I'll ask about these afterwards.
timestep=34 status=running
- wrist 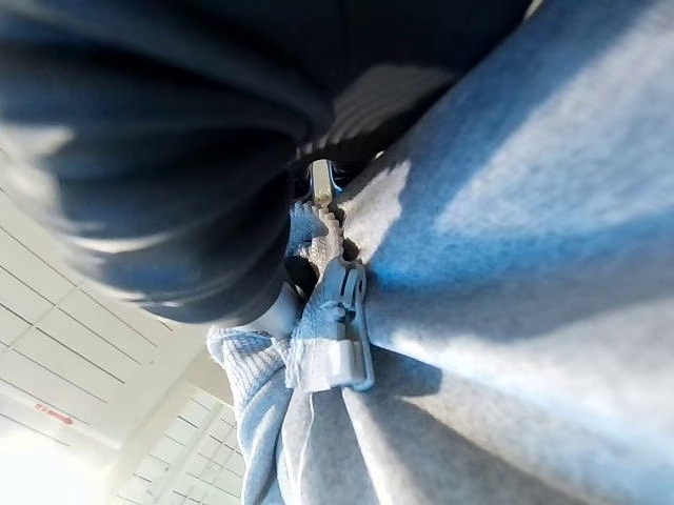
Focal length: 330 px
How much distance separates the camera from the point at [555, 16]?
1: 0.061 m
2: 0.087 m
1
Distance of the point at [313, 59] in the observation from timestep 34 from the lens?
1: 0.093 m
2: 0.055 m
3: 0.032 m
2
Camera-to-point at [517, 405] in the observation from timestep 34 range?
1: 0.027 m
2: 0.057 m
2
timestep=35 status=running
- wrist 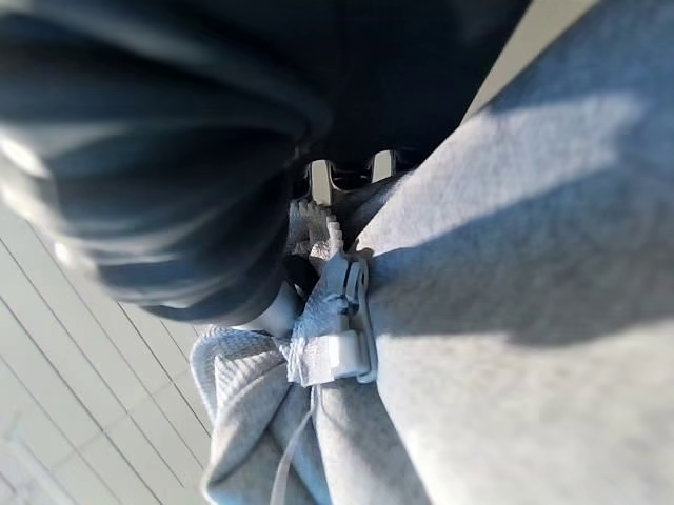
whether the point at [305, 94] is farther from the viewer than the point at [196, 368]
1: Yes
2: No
2
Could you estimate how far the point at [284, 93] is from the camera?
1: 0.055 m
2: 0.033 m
1
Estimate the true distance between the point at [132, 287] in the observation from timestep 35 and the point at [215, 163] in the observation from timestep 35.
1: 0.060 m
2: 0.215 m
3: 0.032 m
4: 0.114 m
3
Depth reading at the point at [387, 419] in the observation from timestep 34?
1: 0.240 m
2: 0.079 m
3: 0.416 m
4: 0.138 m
2
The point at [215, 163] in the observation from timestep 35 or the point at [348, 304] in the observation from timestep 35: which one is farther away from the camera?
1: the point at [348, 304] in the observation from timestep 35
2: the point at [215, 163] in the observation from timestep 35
1
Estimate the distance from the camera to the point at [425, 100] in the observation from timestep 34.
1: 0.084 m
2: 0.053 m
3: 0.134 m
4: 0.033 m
1
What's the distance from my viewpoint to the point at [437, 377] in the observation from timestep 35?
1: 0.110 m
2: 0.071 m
2
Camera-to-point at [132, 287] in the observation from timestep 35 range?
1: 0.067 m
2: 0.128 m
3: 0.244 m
1
